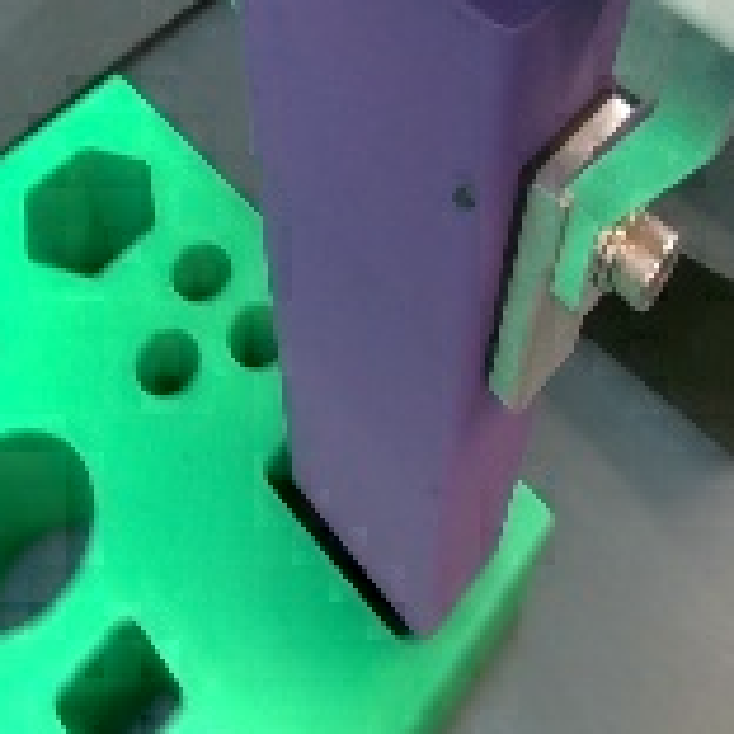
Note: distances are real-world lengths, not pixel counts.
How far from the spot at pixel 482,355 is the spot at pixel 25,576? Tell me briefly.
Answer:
Just about 19.9 cm.
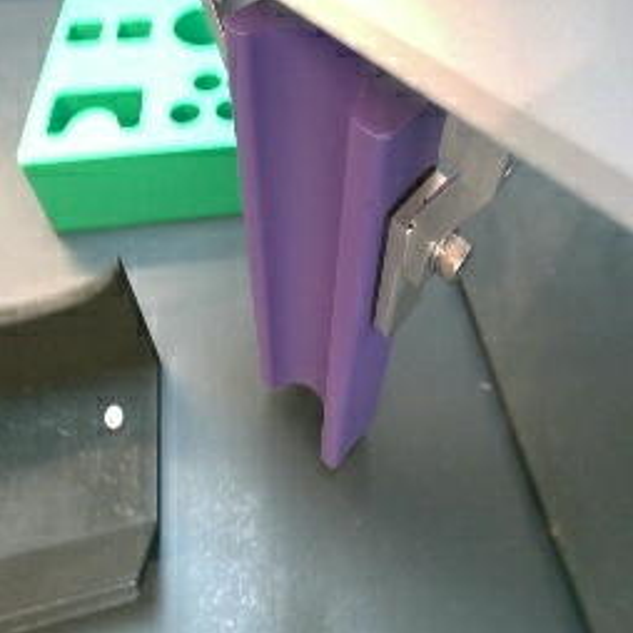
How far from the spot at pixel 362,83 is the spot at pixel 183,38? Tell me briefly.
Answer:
Just about 29.5 cm.
